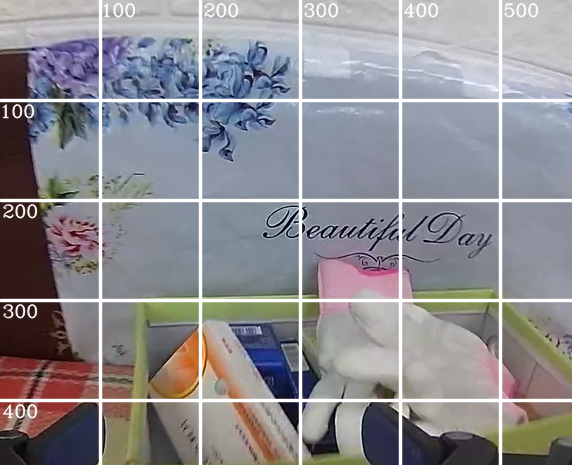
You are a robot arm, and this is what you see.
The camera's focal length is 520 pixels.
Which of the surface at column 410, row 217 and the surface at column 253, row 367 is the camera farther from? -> It's the surface at column 410, row 217.
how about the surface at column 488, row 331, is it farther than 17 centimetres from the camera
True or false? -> True
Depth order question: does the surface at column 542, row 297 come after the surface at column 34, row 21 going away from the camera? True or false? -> True
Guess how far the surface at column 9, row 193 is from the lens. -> The depth is 32.8 centimetres.
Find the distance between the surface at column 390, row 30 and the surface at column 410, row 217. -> approx 13.3 centimetres
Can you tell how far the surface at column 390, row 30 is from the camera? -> Approximately 32.6 centimetres.
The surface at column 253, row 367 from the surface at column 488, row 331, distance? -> Roughly 21.9 centimetres in a straight line.
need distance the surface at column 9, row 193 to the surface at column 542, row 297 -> Best guess: 43.7 centimetres.
